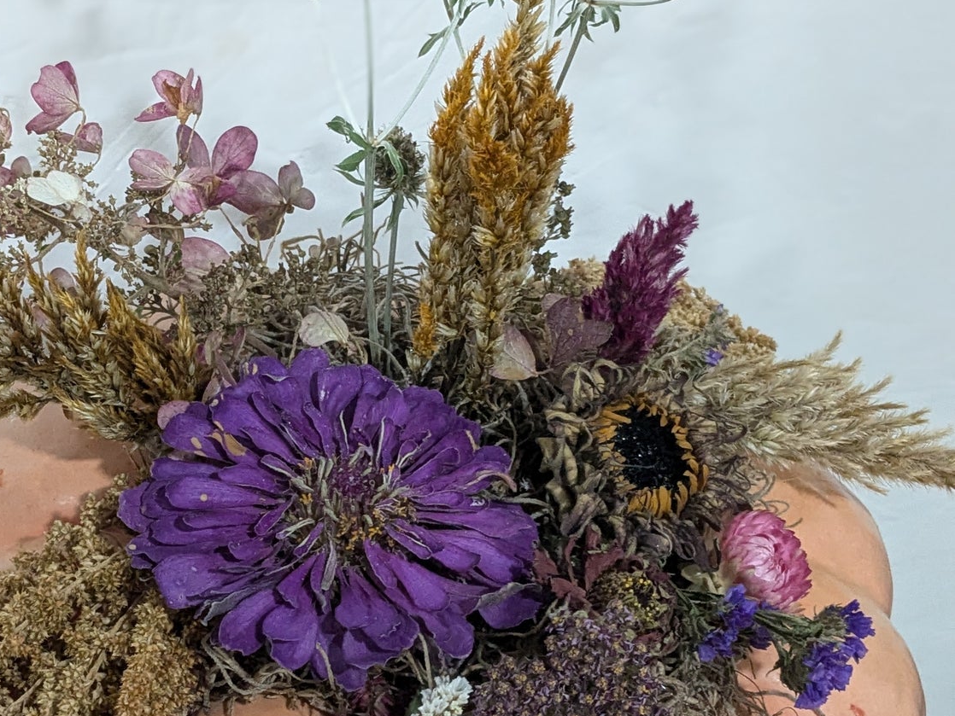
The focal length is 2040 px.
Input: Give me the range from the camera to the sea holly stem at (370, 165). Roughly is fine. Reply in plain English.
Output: 55 cm.
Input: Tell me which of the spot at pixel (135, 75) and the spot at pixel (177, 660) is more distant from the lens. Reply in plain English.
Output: The spot at pixel (135, 75) is further away.
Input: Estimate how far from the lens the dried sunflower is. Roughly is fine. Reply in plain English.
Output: Estimated at 57 cm.
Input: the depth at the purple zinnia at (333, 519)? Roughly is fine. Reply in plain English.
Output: The camera is 54 cm from the purple zinnia at (333, 519).
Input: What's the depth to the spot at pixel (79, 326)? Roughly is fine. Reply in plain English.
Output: I'd say 53 cm.
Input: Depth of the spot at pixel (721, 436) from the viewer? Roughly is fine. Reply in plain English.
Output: It's 59 cm away.
